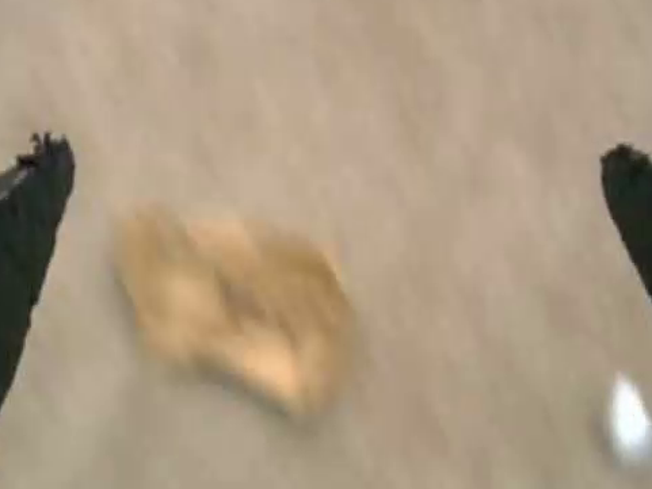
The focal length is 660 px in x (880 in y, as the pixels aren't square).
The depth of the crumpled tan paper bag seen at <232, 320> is 0.49 m.
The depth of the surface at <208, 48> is 0.66 m.
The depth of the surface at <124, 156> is 0.57 m.
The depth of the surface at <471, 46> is 0.74 m.
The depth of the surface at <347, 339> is 0.50 m.
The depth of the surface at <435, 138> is 0.66 m.
